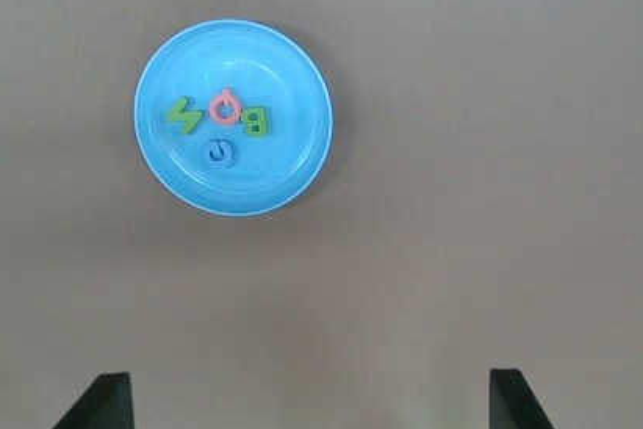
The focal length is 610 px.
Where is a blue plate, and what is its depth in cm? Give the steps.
Position in the image: (233, 111)
Edge pixels: (135, 118), (332, 118)
Size in pixels = 332 − 135 = 197 px
True size ≈ 19.7 cm
Depth = focal length × true size / size in pixels = 610 × 19.7 / 197 = 61.0 cm
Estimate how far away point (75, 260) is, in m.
0.669
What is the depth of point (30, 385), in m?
0.709
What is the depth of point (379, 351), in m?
0.687
